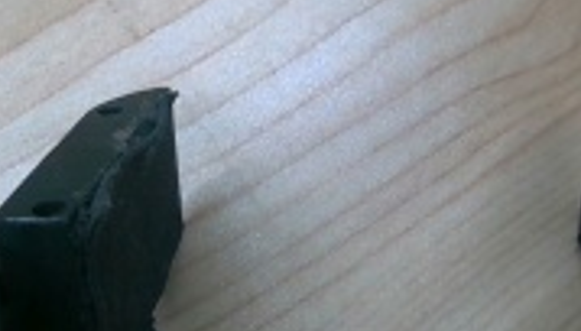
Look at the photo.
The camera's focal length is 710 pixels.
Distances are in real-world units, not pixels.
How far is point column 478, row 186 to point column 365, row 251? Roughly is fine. Around 0.02 m, point to point.
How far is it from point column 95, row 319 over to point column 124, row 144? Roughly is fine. Looks like 0.02 m.
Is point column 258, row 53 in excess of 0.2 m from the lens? No
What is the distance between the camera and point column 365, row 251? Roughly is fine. I'd estimate 0.10 m.
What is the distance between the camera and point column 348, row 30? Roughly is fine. Roughly 0.12 m.
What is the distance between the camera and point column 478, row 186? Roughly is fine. Close to 0.11 m.
